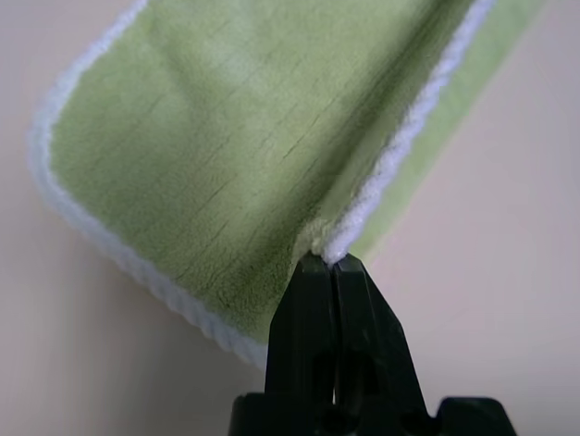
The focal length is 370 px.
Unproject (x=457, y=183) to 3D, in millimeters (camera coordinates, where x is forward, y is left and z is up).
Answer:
(205, -94, 19)

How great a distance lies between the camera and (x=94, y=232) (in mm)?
174

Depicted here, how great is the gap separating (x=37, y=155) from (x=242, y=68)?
0.108 meters

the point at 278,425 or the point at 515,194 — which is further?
the point at 515,194

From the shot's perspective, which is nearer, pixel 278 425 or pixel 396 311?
pixel 278 425

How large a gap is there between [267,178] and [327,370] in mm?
123

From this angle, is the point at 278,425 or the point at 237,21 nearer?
the point at 278,425

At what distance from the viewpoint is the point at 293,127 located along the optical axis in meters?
0.190

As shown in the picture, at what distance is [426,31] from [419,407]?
0.201 metres

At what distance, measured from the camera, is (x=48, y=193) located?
17.3 centimetres

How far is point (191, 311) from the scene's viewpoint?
0.574 ft

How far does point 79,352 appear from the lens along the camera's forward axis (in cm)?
16.7

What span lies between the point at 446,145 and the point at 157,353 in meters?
0.187

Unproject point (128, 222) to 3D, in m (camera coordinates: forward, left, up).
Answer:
(0.176, 0.078, -0.002)

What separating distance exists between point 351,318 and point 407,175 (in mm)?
140

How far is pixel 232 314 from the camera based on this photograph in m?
0.176

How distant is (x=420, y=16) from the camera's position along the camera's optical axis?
0.205m

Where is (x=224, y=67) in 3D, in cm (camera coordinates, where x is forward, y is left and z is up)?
(18.7, 3.3, 7.7)

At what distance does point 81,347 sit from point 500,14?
294 millimetres

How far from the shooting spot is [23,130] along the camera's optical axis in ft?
0.575

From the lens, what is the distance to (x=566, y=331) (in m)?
0.204
